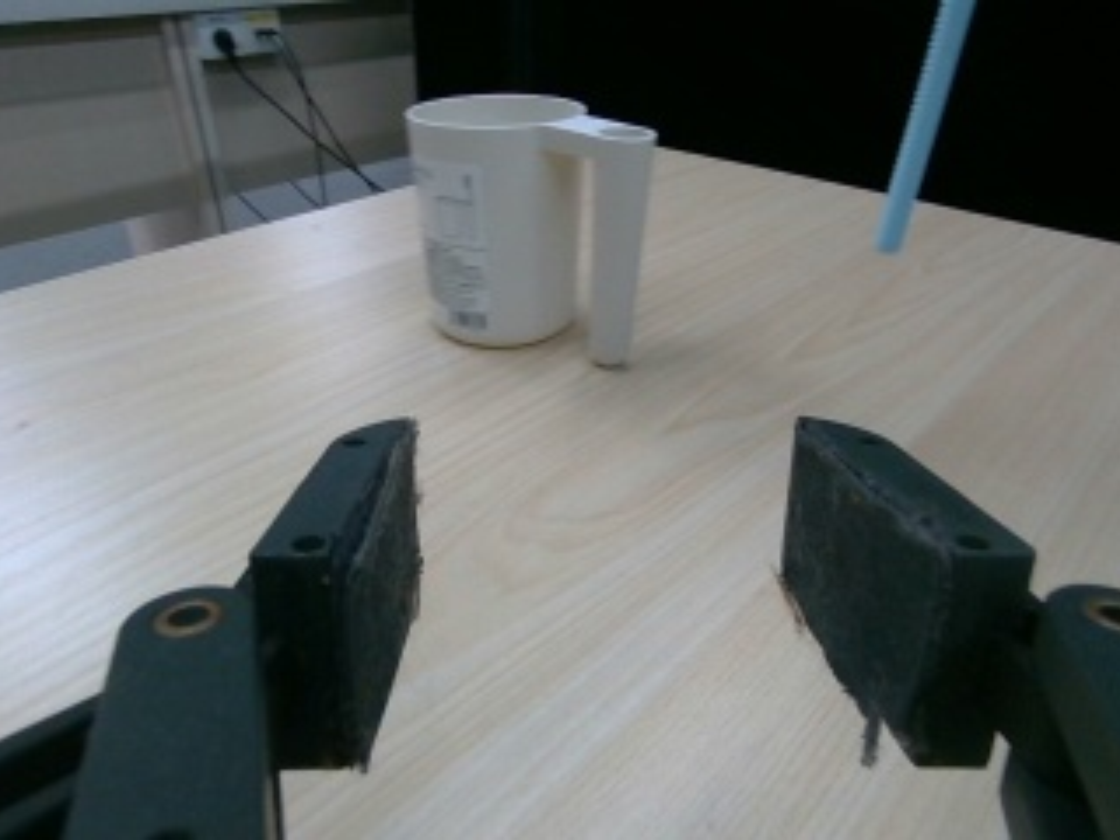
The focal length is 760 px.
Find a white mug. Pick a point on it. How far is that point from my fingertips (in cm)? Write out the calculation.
Where the fingertips would meet: pixel (606, 470), depth ≈ 11.4 cm
White mug: pixel (498, 145), depth ≈ 29.1 cm
Ahead = object depth - fingertip depth = 29.1 - 11.4 = 17.7 cm
Right of the fingertips ≈ -2.6 cm
Down from the fingertips ≈ -11.3 cm
Total distance = sqrt(ahead^2 + right^2 + down^2) = sqrt(17.7^2 + (-2.6)^2 + (-11.3)^2) = 21.2 cm
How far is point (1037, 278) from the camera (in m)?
0.41
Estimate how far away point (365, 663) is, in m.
0.08
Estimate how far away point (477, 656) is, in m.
0.20
